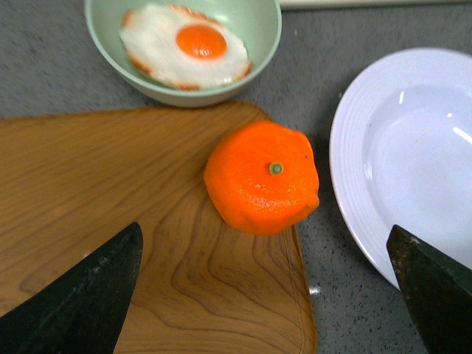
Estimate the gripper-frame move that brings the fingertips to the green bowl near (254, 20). The gripper should go 6 mm to the right, 61 mm up and 189 mm forward.
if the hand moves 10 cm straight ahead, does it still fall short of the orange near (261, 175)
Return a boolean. False
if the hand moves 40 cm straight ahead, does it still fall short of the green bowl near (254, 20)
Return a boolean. False
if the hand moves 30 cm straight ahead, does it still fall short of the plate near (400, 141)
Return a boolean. False
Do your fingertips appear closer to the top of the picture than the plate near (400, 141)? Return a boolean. False.
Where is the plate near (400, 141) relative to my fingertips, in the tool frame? In the end effector's own frame, reaching the plate near (400, 141) takes a move of 135 mm to the right, 31 mm down and 160 mm forward.
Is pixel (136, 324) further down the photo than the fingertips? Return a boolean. True.
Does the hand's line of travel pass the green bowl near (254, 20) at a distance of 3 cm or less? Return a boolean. False
